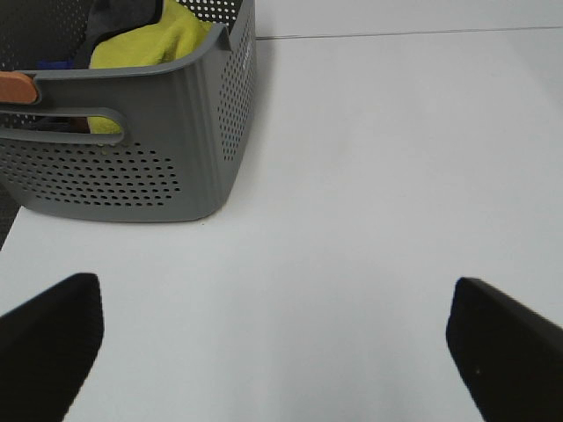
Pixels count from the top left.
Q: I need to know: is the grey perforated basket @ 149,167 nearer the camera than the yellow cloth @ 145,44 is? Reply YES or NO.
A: YES.
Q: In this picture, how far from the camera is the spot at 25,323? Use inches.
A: 3 inches.
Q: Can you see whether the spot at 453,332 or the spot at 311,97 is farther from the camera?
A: The spot at 311,97.
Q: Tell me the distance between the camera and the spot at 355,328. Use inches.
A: 14 inches.
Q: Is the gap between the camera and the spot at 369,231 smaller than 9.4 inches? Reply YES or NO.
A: NO.
